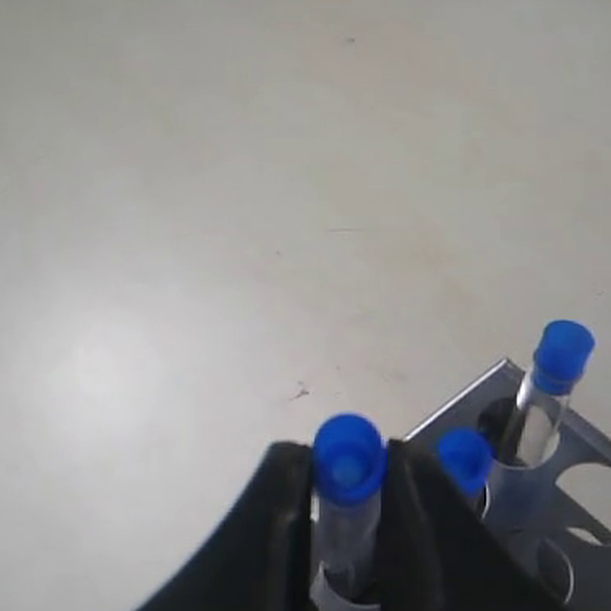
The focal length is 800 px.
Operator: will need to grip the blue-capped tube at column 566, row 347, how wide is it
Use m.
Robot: 0.012 meters
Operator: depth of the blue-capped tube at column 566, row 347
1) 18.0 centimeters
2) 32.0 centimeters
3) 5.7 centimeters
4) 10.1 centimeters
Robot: 1)
